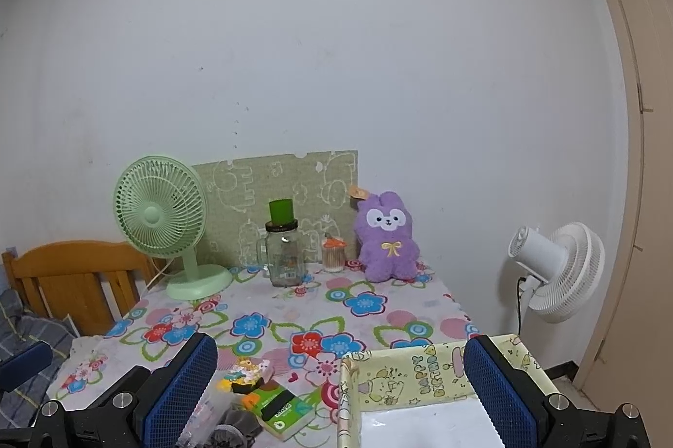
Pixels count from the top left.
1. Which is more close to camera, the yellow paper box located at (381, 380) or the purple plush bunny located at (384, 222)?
The yellow paper box
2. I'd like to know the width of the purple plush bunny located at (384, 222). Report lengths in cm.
11.8 cm
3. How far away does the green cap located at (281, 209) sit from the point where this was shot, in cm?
61.3 cm
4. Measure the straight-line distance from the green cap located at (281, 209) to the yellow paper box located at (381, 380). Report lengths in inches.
16.8 in
